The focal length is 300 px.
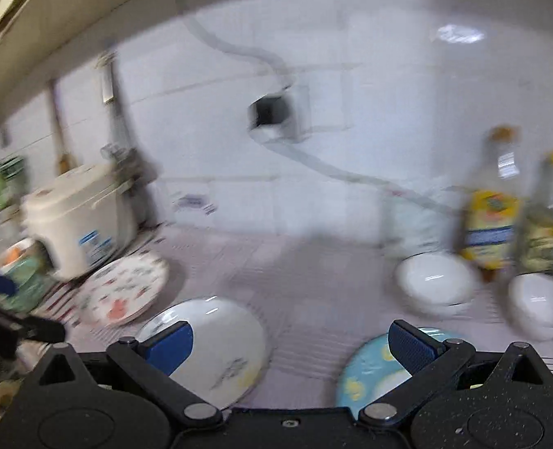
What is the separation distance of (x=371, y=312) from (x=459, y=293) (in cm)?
12.5

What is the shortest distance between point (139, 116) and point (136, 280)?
0.345 meters

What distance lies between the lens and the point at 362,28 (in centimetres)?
36.3

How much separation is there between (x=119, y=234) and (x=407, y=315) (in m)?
0.584

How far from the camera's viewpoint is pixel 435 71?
0.349 meters

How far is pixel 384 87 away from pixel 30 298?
78.3 cm

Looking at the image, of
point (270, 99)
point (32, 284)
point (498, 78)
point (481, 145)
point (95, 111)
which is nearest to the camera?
point (498, 78)

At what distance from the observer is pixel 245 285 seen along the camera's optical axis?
1.521 ft

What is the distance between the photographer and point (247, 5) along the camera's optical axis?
40.4 centimetres

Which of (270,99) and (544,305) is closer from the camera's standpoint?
(544,305)

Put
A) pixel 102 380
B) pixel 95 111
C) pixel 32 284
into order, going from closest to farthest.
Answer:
pixel 102 380 < pixel 32 284 < pixel 95 111

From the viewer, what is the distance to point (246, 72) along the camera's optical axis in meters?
0.463

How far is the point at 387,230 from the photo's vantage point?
0.451m

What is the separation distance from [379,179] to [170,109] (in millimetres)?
410

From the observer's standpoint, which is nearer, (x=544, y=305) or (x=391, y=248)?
(x=544, y=305)

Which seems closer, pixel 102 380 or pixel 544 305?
pixel 102 380

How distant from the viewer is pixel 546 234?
0.299 m

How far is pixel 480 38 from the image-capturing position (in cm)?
29.6

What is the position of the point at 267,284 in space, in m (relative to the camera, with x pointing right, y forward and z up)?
(-0.014, 0.458, -0.090)

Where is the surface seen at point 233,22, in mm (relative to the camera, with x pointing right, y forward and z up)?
(-74, 426, 338)

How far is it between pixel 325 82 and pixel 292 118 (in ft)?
0.269

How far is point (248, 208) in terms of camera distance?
59.1cm

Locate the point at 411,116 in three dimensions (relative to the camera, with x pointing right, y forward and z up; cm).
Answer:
(19.2, 39.5, 16.1)
